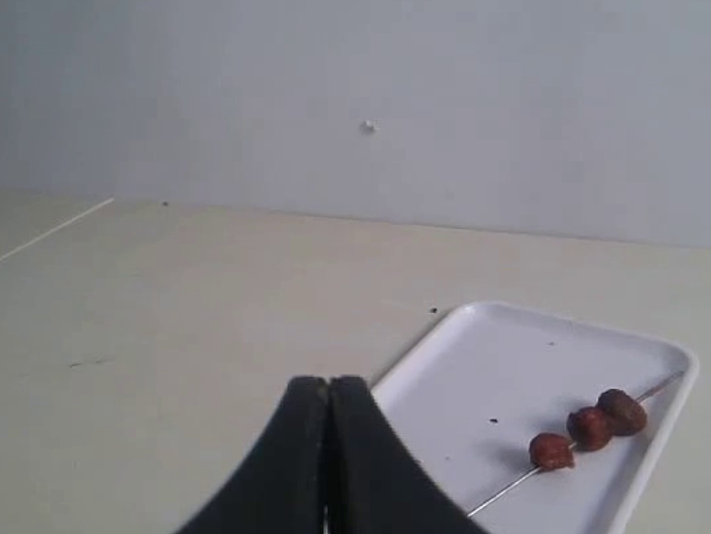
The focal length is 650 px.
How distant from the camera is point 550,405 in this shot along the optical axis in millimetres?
482

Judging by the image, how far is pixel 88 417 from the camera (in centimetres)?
55.7

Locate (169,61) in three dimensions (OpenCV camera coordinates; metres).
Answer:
(-0.252, -0.278, 0.873)

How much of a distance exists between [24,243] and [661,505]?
34.30 inches

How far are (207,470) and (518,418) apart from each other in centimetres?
22.6

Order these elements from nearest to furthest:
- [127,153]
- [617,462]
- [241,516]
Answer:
[241,516], [617,462], [127,153]

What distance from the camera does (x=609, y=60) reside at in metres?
0.590

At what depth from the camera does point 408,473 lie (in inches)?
3.37

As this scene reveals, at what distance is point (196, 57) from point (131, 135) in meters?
0.214

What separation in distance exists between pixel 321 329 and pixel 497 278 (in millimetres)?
182

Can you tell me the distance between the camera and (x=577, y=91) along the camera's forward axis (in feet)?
2.031

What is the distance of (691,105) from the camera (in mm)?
577

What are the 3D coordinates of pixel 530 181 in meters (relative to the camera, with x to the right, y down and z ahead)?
(0.183, -0.090, 0.695)

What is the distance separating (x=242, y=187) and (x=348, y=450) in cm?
86.3

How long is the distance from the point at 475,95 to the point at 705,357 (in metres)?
0.324

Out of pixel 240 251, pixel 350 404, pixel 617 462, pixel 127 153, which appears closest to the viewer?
pixel 350 404

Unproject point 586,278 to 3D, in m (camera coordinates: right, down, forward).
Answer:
(0.217, 0.011, 0.632)

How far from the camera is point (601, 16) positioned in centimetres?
57.4

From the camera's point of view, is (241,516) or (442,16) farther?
(442,16)

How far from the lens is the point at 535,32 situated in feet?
2.000

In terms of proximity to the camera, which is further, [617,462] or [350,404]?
[617,462]

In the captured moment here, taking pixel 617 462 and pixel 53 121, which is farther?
pixel 53 121

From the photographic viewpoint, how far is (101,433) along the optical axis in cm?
53.7
